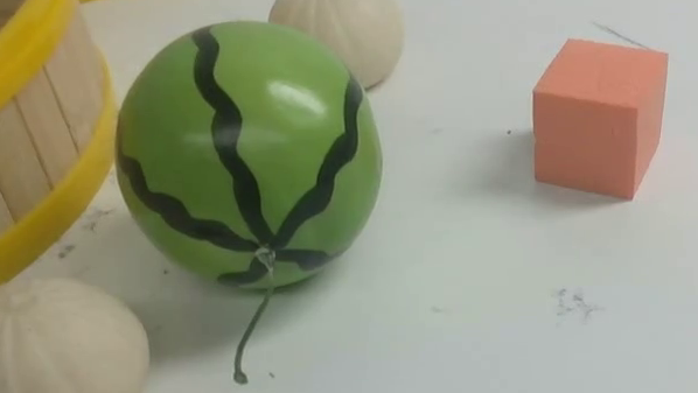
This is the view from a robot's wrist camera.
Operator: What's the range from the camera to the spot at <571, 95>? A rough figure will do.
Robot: 13 inches
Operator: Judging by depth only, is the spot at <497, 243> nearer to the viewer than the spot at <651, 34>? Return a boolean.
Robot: true
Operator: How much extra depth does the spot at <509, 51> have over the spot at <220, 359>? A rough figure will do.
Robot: 4 inches
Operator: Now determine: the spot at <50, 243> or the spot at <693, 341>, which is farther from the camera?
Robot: the spot at <50, 243>
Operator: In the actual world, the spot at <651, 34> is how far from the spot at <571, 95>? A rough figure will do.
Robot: 4 inches
